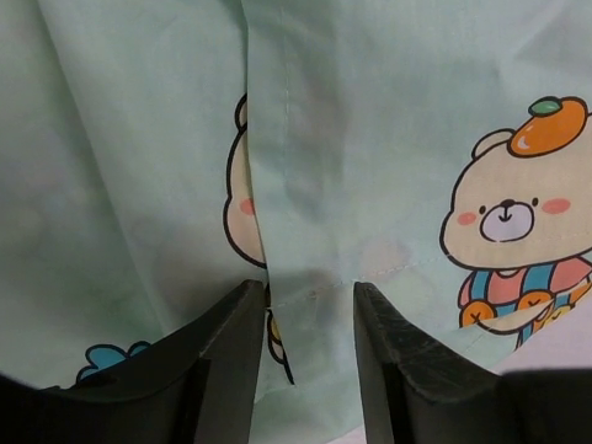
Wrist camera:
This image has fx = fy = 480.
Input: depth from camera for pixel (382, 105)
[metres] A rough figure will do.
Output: Depth: 0.14 metres.
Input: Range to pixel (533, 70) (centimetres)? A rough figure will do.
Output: Estimated at 15 centimetres.
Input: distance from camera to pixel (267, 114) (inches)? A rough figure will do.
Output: It's about 5 inches away.
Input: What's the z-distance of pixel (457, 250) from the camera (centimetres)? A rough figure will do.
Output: I'd estimate 16 centimetres.
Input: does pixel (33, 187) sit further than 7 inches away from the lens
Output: no
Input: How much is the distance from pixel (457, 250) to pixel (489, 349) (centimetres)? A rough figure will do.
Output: It's about 5 centimetres.
